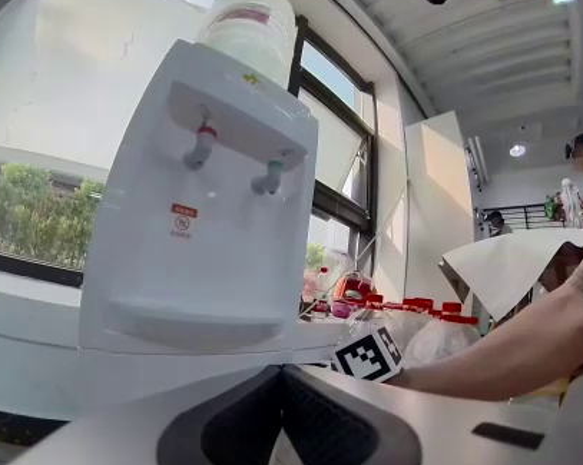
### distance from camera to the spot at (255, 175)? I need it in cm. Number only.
34

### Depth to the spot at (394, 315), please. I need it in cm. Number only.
75

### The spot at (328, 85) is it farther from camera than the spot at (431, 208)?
Yes

